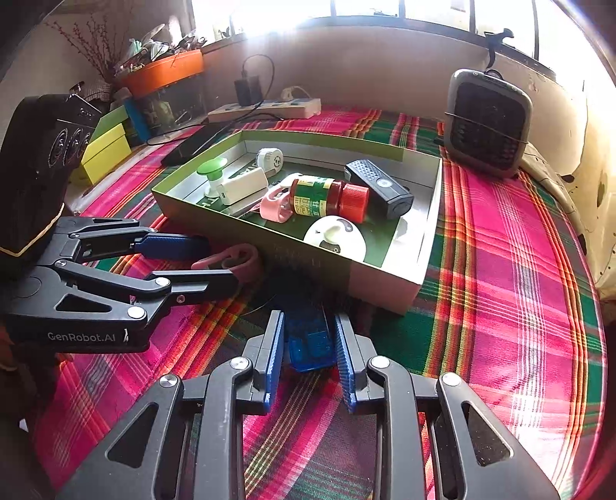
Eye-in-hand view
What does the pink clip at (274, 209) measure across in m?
0.024

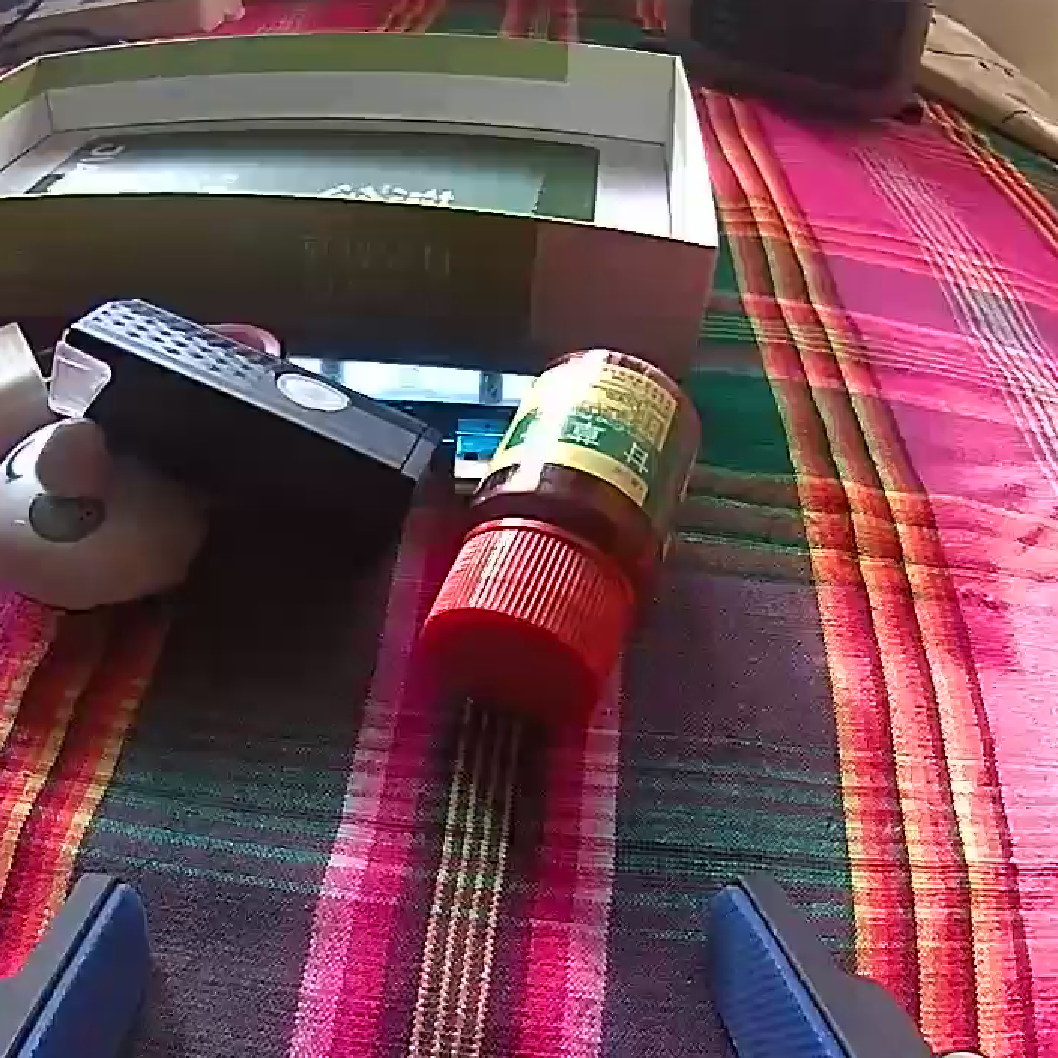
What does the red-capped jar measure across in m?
0.029

